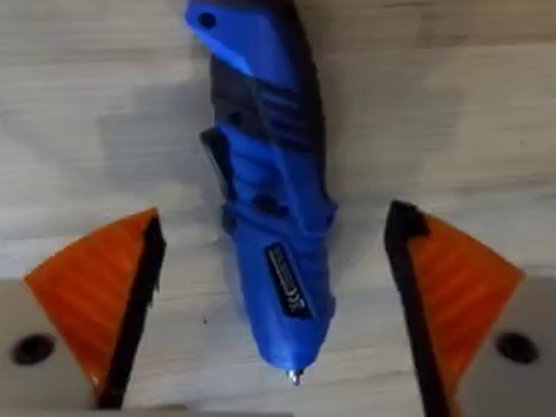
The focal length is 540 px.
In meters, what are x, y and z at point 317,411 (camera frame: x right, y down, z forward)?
(0.027, 0.143, 0.381)

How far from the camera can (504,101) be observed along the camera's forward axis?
0.951 ft

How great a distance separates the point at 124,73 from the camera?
241mm

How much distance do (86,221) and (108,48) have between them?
0.288 ft

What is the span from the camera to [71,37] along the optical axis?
0.230 metres

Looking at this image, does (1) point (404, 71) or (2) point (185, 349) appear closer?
(1) point (404, 71)

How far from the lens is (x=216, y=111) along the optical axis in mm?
233

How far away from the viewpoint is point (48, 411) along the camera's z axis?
11.3 cm

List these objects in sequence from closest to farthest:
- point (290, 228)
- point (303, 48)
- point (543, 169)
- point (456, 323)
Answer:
point (456, 323), point (303, 48), point (290, 228), point (543, 169)

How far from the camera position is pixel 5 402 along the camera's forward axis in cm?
11.6

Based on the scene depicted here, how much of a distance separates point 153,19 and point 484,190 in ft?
0.668

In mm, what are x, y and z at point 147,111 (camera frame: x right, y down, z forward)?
(-61, -45, 251)

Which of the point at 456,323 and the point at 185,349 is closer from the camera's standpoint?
the point at 456,323

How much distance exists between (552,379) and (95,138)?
0.215m

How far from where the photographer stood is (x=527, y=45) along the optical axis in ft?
0.909

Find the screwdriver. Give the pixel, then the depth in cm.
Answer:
(268, 176), 23.8 cm

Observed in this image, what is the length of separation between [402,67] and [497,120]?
2.61 inches

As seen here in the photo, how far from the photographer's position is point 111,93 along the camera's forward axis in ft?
0.802
